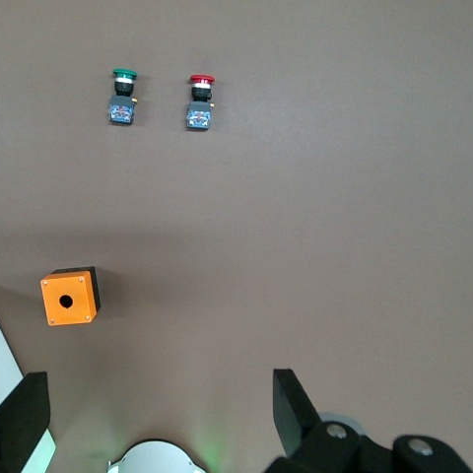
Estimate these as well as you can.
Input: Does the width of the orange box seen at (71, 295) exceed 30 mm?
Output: yes
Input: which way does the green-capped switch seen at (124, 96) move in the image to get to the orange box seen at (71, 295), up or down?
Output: down
